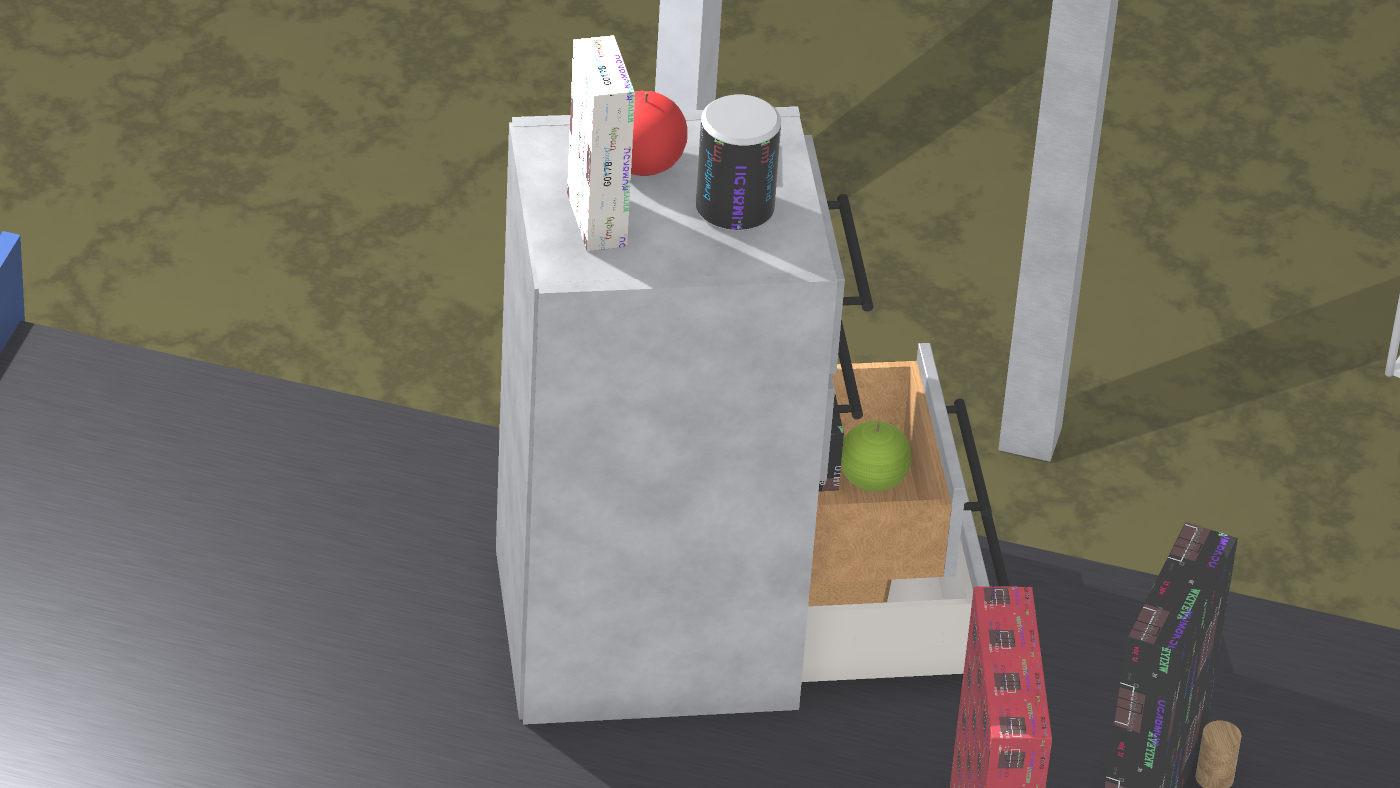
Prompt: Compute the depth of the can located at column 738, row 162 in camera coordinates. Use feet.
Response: 14.8

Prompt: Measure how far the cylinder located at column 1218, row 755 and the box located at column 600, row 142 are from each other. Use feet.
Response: 3.0

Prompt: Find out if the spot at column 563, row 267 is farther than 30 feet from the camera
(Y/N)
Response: N

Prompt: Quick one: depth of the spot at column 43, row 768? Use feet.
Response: 15.6

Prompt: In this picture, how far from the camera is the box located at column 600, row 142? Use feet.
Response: 14.6

